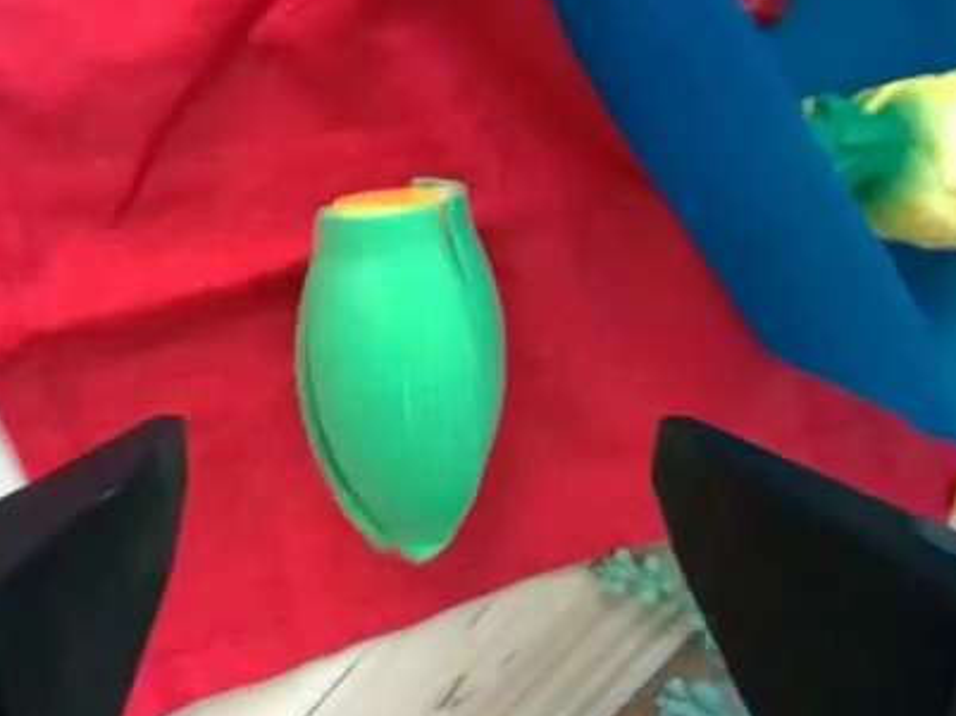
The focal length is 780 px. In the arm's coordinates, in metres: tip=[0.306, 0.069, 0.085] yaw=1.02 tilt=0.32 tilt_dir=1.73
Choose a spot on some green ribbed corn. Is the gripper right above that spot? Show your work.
Green ribbed corn: pixel (401, 328)
Spot straight below the gripper: (345, 370)
Error right in the picture ~ 0.012 m
Error up in the picture ~ 0.010 m
Picture right, in the arm's axes = (cos(yaw), sin(yaw)) = (cos(1.02), sin(1.02)) = (0.523, 0.852)
Picture up, in the arm's axes = (-sin(yaw), cos(yaw)) = (-0.852, 0.523)
Move = error right * picture right + error up * picture up = 0.012 * (0.523, 0.852) + 0.010 * (-0.852, 0.523) = (-0.002, 0.015) m
Target = tip + move = (0.306, 0.069) + (-0.002, 0.015) = (0.304, 0.084) m
Distance to move = sqrt((-0.002)**2 + 0.015**2) = 0.015 m
Lined up (within 0.02 m)? 0.015 < 0.02, so yes
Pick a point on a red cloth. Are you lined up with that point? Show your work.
Red cloth: pixel (179, 60)
Spot straight below the gripper: (345, 370)
Error right in the picture ~ -0.033 m
Error up in the picture ~ 0.070 m
Picture right, in the arm's axes = (cos(yaw), sin(yaw)) = (cos(1.02), sin(1.02)) = (0.523, 0.852)
Picture up, in the arm's axes = (-sin(yaw), cos(yaw)) = (-0.852, 0.523)
Move = error right * picture right + error up * picture up = -0.033 * (0.523, 0.852) + 0.070 * (-0.852, 0.523) = (-0.077, 0.008) m
Target = tip + move = (0.306, 0.069) + (-0.077, 0.008) = (0.229, 0.077) m
Distance to move = sqrt((-0.077)**2 + 0.008**2) = 0.077 m
Lined up (within 0.02 m)? 0.077 >= 0.02, so no
